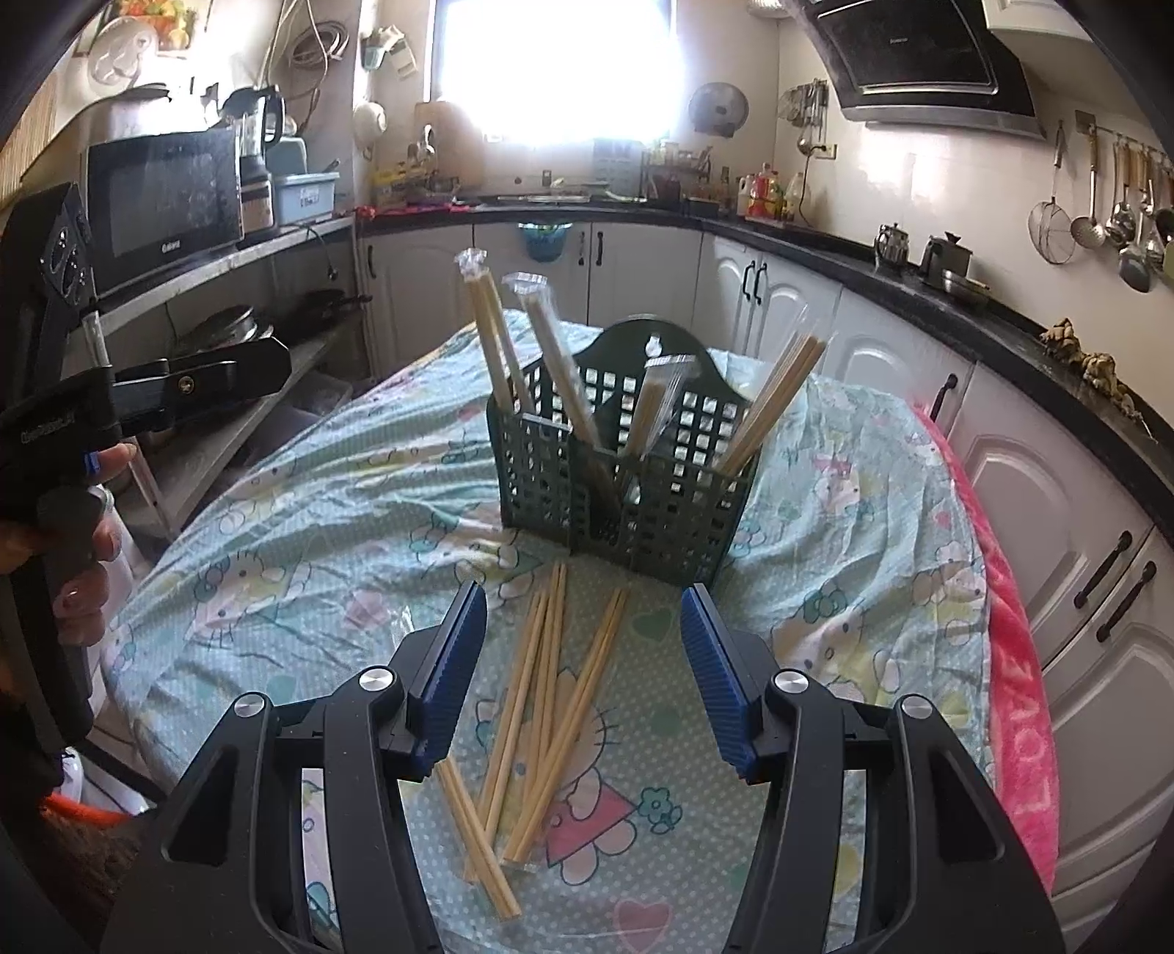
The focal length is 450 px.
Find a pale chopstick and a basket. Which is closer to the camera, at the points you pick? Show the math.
Pale chopstick: at (454, 789), depth ~ 18.6 cm
Basket: at (674, 531), depth ~ 28.2 cm
Comparison: 18.6 < 28.2
Closer: pale chopstick
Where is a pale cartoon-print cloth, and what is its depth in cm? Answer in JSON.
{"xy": [348, 541], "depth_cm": 32.8}
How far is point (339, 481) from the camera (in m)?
0.39
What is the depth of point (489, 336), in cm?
26.7
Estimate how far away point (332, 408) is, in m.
1.14
